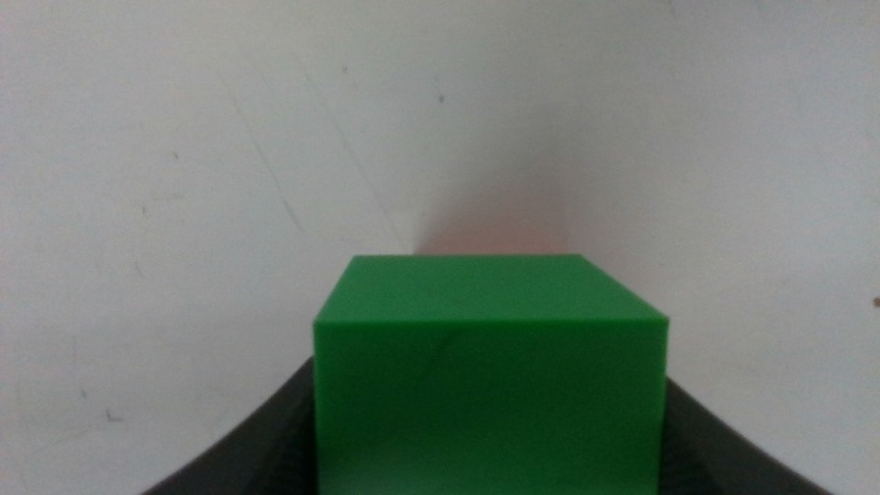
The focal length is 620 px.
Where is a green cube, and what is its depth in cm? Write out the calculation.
Pixel: (490, 371)
Edges: (314, 374), (664, 374)
Size in the image = 664 − 314 = 350 px
True size ≈ 5.6 cm
Distance = focal length × true size / size in the image = 620 × 5.6 / 350 = 9.9 cm
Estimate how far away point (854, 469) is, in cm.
20.6
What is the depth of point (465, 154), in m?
0.190
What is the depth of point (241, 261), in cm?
19.4
